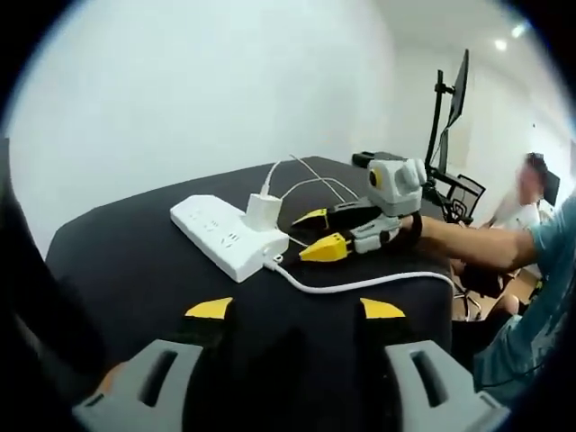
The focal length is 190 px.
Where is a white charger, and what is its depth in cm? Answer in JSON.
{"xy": [263, 211], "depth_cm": 25.6}
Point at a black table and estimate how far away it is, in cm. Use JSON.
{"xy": [135, 269], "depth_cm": 19.4}
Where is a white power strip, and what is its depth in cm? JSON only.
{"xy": [229, 236], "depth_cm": 24.5}
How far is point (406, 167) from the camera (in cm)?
19.5
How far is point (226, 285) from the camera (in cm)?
21.0
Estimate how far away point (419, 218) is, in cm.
23.2
